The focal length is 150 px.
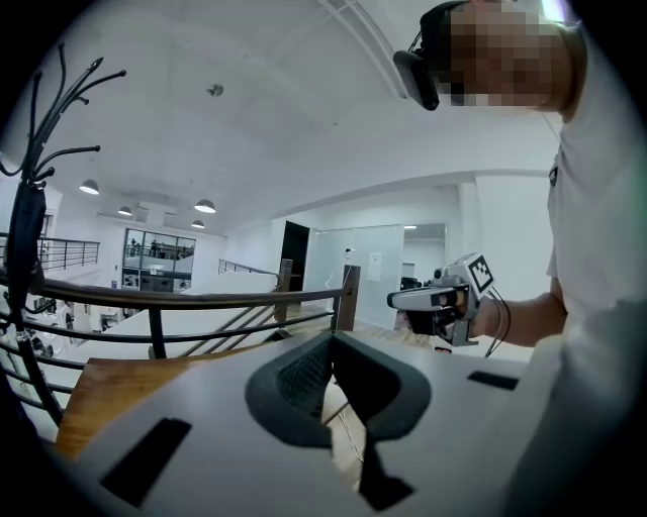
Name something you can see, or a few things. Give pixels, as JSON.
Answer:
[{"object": "railing", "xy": [152, 302]}]

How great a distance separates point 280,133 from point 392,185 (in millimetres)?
2464

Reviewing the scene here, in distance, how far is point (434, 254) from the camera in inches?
171.58

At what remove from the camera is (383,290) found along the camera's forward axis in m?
3.36

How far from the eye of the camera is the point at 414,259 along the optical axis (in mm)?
4802

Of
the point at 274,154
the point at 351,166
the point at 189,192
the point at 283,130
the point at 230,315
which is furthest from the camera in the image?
the point at 189,192

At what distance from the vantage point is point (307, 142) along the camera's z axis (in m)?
2.43

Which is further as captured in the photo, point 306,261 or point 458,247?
point 306,261

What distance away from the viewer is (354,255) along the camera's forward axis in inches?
154.37

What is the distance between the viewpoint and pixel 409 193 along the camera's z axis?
3.08 meters

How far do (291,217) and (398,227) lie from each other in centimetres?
270.9

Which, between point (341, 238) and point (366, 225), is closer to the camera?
point (366, 225)

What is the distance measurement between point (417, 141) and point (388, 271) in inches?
104.28

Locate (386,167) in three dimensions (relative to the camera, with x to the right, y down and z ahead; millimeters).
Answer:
(642, -963, 1431)

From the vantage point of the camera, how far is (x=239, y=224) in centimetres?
427.6

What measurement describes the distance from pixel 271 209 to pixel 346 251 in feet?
6.88

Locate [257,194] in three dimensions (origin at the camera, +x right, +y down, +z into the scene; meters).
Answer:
(-1.781, -1.618, 3.574)

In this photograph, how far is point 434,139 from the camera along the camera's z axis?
3.582ft
